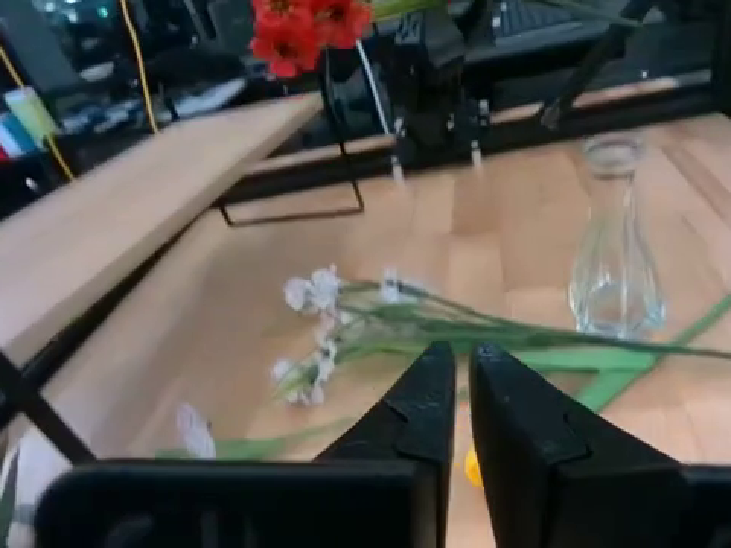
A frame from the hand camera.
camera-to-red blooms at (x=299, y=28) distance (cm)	27.2
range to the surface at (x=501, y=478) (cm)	7.5
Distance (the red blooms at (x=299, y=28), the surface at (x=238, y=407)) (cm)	26.6
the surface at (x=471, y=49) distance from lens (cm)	90.9
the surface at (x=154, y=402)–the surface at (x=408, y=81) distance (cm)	45.7
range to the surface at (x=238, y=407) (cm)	38.1
